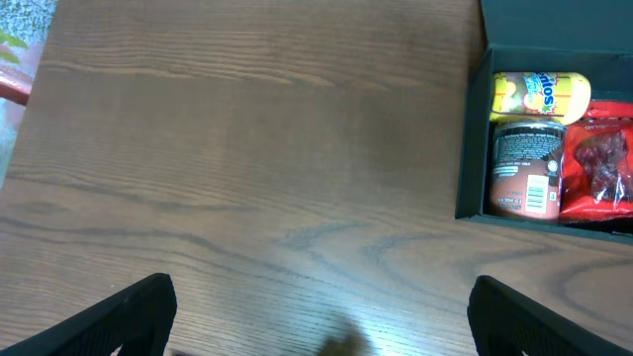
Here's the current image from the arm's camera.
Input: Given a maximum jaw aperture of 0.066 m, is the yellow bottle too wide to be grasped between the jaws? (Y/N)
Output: N.
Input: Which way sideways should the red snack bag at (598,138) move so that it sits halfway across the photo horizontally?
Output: left
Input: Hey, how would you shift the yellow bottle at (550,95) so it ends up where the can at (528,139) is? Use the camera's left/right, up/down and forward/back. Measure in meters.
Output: 0.032 left, 0.049 down and 0.013 back
